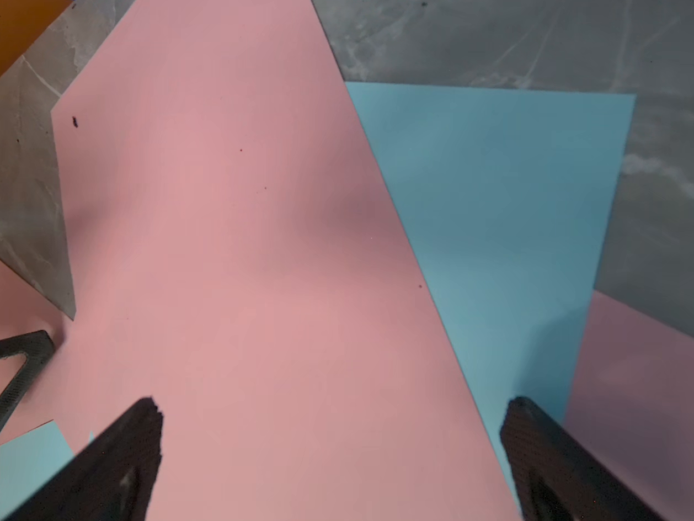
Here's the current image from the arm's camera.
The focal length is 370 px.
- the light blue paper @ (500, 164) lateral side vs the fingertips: right
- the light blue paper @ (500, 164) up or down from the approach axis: up
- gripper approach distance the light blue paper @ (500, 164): 4 centimetres
